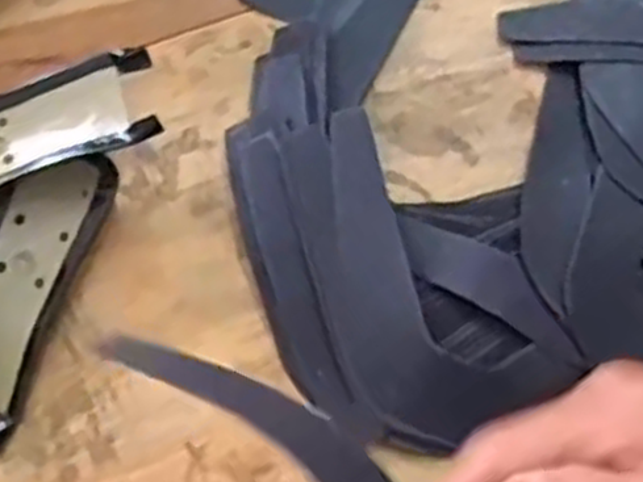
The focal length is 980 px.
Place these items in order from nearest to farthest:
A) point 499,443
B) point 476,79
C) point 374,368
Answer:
point 499,443 < point 374,368 < point 476,79

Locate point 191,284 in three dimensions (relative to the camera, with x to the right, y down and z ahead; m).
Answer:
(-0.054, 0.017, 0.403)

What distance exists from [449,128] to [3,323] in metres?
0.202

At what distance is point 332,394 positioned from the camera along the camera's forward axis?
1.264ft

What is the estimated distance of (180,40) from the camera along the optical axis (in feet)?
1.406

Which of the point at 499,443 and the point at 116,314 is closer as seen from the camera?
the point at 499,443

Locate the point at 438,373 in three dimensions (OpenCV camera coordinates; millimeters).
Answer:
(44, 50, 379)

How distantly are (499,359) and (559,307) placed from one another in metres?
0.033

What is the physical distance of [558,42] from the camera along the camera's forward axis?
16.76 inches

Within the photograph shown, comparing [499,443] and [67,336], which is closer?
[499,443]

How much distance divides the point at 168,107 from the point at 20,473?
0.160m

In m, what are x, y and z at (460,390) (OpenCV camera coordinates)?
(0.052, 0.056, 0.377)

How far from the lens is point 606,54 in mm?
422

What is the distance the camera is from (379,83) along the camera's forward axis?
0.424 m

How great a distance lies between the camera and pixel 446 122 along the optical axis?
42.1cm

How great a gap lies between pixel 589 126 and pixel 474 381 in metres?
0.121

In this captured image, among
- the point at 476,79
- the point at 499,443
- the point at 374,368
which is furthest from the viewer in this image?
the point at 476,79

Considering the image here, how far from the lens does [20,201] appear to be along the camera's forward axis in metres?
0.395

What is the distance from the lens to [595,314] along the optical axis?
1.281ft

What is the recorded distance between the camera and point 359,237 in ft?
1.264

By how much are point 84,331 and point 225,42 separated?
0.457 feet

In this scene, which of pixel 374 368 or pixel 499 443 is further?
pixel 374 368

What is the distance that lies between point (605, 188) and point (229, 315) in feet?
0.532
